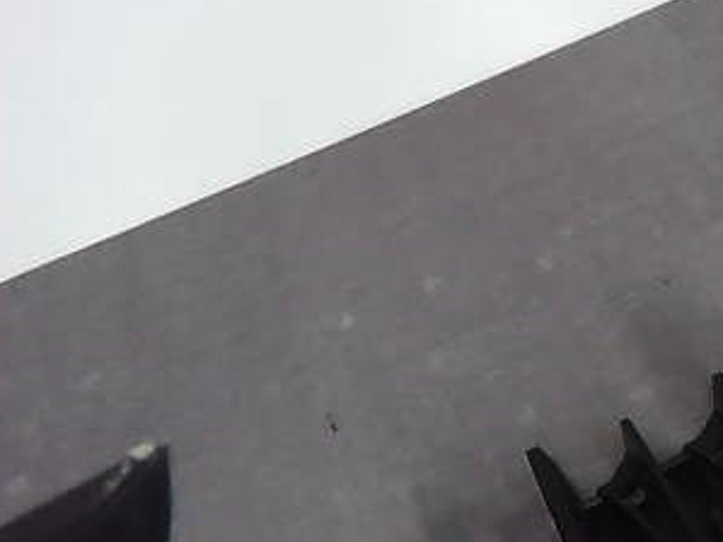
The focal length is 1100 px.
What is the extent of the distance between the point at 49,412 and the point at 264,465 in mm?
187

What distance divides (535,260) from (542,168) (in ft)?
0.318

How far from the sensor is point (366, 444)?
27.65 inches

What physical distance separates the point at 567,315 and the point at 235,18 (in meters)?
0.348

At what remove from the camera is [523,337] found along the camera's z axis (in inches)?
28.23

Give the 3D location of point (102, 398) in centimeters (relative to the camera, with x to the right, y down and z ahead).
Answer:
(-17.8, 8.9, 81.1)

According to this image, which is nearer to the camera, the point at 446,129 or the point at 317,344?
the point at 317,344

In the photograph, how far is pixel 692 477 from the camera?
1.935 feet

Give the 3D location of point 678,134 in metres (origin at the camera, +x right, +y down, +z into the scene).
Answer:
(0.237, -0.103, 0.802)

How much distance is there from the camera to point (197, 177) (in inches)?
36.83

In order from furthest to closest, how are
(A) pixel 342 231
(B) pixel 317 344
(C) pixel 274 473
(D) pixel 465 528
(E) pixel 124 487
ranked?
(A) pixel 342 231
(B) pixel 317 344
(C) pixel 274 473
(D) pixel 465 528
(E) pixel 124 487

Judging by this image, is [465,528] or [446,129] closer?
[465,528]

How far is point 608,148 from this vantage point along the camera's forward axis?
817 millimetres

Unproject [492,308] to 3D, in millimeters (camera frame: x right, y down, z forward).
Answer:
(88, 26, 745)

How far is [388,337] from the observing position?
757mm

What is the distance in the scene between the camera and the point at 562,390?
677 mm

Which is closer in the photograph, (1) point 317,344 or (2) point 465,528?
(2) point 465,528

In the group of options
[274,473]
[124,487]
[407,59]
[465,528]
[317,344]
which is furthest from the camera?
[407,59]

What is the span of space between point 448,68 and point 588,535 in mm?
486

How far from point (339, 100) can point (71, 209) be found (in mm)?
230

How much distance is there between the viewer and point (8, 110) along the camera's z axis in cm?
86.4

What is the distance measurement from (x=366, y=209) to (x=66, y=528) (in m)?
0.753

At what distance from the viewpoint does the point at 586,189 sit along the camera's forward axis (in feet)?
2.603
